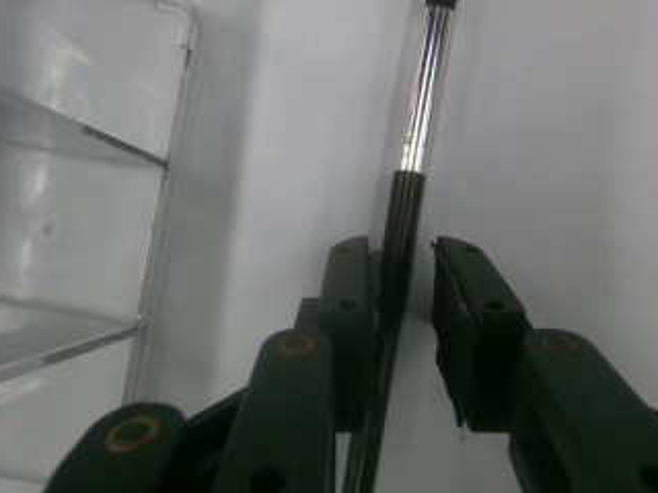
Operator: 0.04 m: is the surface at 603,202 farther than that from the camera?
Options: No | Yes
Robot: Yes
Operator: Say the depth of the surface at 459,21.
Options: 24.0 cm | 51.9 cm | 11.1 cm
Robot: 11.1 cm
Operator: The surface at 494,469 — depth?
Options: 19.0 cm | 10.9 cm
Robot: 10.9 cm
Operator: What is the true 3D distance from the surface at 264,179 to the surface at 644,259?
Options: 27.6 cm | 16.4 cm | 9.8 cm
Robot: 9.8 cm
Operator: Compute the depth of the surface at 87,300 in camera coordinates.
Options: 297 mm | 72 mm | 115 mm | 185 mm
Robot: 115 mm
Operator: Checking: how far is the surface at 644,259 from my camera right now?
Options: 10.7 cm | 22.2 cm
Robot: 10.7 cm
